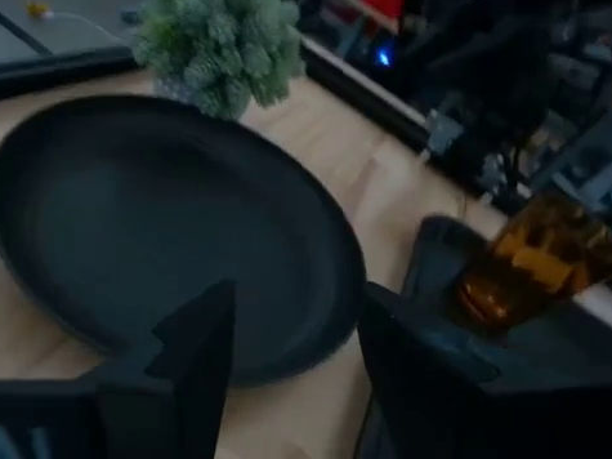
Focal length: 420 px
(1) Could you estimate how far the amber cup is from the camera (millimeters)? Answer in JSON.
Solution: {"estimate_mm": 326}
(2) For my lab report, what is the width of the amber cup (millimeters)? Answer in JSON.
Solution: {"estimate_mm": 75}
